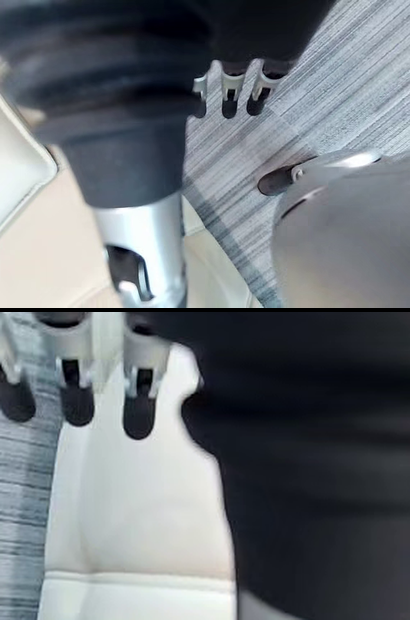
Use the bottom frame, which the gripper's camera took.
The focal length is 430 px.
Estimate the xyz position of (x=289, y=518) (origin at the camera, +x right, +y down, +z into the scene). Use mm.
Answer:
(10, 7, 56)

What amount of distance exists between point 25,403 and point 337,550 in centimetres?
14.3

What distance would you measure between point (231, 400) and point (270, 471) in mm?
10

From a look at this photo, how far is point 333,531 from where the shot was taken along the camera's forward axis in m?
0.055

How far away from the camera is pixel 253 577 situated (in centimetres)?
6.3

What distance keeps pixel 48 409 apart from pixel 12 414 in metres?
0.501

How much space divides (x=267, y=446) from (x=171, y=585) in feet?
0.778

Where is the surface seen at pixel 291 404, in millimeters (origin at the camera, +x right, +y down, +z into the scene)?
(10, -7, 54)

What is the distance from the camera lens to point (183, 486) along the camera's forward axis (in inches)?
11.68

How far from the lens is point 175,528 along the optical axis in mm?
289

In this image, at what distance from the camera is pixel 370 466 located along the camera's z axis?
0.168 ft

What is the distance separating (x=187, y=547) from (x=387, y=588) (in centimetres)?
23.4

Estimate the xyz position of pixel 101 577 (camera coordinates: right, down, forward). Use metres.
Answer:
(-0.076, 0.081, 0.304)

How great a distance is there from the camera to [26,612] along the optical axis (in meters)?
0.553

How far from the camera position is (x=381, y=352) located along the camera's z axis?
0.049 m

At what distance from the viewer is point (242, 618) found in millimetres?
66

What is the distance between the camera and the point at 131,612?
276mm
